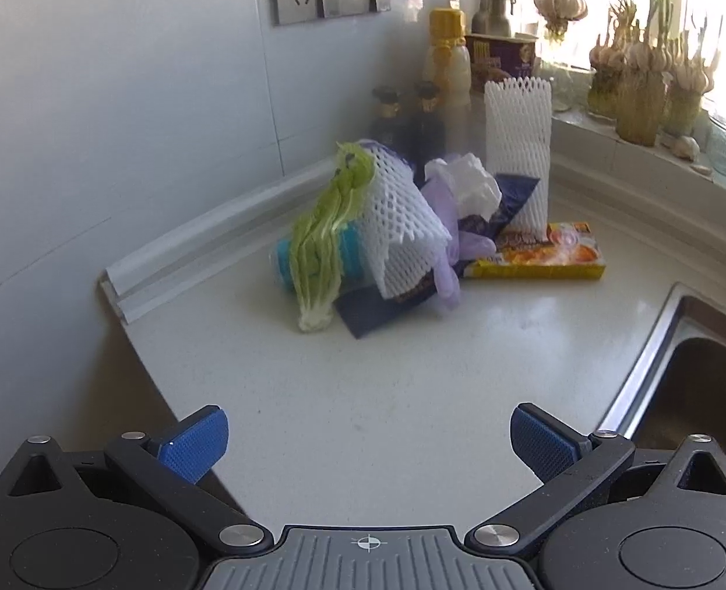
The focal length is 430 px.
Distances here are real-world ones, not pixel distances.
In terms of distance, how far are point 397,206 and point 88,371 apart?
1.317ft

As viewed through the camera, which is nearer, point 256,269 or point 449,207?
point 449,207

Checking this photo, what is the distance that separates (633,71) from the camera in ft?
1.375

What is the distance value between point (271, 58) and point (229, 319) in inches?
11.58

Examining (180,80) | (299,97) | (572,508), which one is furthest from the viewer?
(299,97)

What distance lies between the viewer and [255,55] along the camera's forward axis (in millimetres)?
422

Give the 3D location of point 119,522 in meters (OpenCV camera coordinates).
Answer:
(-0.038, 0.035, 0.054)

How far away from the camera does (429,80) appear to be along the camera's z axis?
1.800ft

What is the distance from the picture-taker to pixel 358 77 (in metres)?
0.532

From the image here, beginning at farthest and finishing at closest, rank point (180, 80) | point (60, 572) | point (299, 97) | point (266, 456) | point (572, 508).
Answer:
point (299, 97) > point (180, 80) > point (266, 456) > point (572, 508) > point (60, 572)

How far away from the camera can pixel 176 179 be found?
433 mm

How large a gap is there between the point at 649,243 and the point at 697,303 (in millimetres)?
117

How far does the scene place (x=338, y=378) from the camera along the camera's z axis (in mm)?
369

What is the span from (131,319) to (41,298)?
0.358 feet

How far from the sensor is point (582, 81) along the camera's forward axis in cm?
51.6

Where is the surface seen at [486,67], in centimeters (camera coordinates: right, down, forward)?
(18.1, -33.7, 56.7)

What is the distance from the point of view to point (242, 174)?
491 millimetres

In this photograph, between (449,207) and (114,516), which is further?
(449,207)

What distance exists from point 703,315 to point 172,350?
58.1cm

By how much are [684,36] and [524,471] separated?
0.529 m

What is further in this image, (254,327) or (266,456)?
(254,327)

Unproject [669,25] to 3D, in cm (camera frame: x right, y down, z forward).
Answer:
(37.3, -33.4, 36.0)

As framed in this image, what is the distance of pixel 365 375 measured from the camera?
0.370 m
